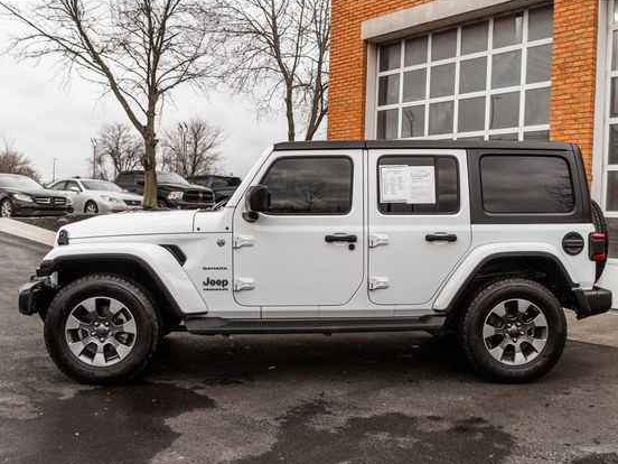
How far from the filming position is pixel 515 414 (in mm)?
4489

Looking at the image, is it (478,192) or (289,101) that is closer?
(478,192)

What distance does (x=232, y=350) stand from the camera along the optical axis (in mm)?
6384

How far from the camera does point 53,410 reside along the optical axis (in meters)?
4.47

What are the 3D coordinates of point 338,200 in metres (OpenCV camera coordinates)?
(0.24, -0.26, 5.23)

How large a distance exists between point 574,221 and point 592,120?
3.80 meters

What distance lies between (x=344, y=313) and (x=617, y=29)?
6.05 m

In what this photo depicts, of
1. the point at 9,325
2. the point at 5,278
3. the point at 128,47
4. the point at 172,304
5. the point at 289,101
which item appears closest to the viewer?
the point at 172,304

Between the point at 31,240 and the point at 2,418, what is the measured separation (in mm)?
11947

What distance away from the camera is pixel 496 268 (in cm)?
541

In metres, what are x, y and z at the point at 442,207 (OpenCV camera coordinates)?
(1.10, -0.20, 5.26)

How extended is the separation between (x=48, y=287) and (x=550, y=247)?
412 centimetres

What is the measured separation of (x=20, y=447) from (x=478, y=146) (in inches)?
159

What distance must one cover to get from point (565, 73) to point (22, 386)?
24.9 ft

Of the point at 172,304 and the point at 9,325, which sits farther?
the point at 9,325

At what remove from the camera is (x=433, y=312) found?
17.2 feet

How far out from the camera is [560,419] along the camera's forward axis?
4378 millimetres

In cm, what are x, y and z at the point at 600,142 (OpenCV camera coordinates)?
(388, -118, 854)

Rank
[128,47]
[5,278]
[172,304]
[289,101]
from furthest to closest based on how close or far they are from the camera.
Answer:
[289,101], [128,47], [5,278], [172,304]

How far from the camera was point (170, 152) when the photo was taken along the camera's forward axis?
66034mm

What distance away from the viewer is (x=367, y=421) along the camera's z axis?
4.31 meters

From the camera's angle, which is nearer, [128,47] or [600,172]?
[600,172]

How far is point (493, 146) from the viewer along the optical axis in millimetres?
5397
